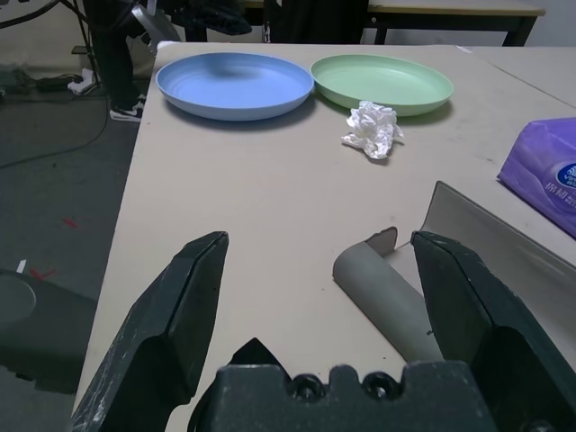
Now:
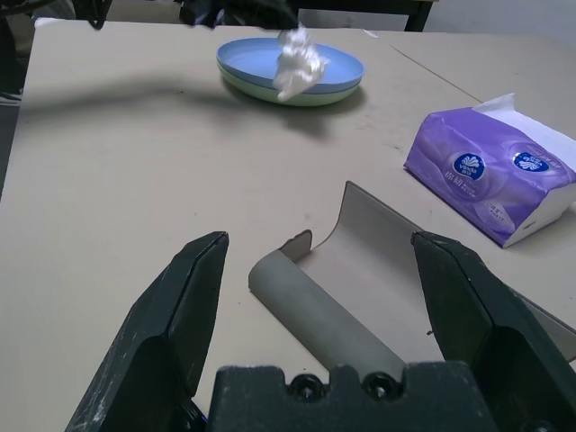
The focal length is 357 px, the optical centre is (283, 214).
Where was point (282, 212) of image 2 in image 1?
[367, 213]
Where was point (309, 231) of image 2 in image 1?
[394, 228]
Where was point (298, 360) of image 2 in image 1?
[377, 349]
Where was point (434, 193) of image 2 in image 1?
[531, 206]
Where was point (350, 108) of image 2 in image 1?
[438, 120]
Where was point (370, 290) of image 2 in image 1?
hidden
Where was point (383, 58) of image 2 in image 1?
[477, 72]
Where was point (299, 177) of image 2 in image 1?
[385, 182]
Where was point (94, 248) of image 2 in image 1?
[198, 230]
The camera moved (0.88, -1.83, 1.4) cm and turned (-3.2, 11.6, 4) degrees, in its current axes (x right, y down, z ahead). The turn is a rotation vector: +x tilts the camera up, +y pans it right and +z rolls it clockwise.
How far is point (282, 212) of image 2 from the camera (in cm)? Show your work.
In image 1: (367, 213)
Lens distortion: small
With the camera's turn undone = (367, 213) rotated by (3.2, -11.6, -4) degrees = (292, 190)
Shift in y = 190 - 212 = -22 px
Pixels from centre = 190 - 214 = -24 px
Depth = (focal length * move down - pixels from centre * move ahead) / shift = (357 * (-1.83) - (-24) * 1.4) / (-22) = (-653.31 - (-33.6)) / (-22) = -619.71 / (-22) = 28.2 cm
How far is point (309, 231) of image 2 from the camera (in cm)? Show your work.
In image 1: (394, 228)
Lens distortion: small
With the camera's turn undone = (394, 228) rotated by (3.2, -11.6, -4) degrees = (318, 203)
Shift in y = 203 - 231 = -28 px
Pixels from centre = 203 - 214 = -11 px
Depth = (focal length * move down - pixels from centre * move ahead) / shift = (357 * (-1.83) - (-11) * 1.4) / (-28) = (-653.31 - (-15.4)) / (-28) = -637.91 / (-28) = 22.8 cm
